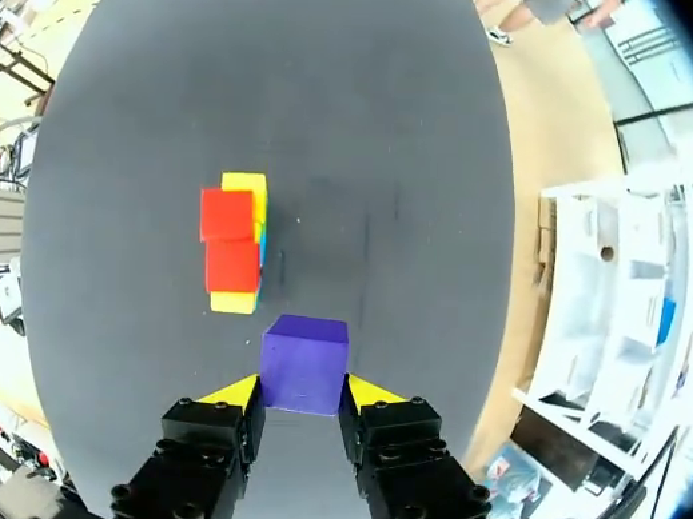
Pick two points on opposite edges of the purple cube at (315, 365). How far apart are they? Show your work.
Real span ≈ 3.0 cm
Endpoints: (260, 359), (346, 369)
Span in the image = sqrt((346 - 260)^2 + (369 - 359)^2) = 87 px
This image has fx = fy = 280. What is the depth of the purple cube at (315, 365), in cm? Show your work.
Distance from the camera = focal length * real span / span in the image = 280 * 3.0 / 87 = 9.7 cm
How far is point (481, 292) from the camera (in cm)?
30.9
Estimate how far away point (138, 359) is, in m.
0.269
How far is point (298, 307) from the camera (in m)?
0.284
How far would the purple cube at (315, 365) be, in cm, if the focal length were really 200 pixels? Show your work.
Distance from the camera = focal length * real span / span in the image = 200 * 3.0 / 87 = 6.9 cm
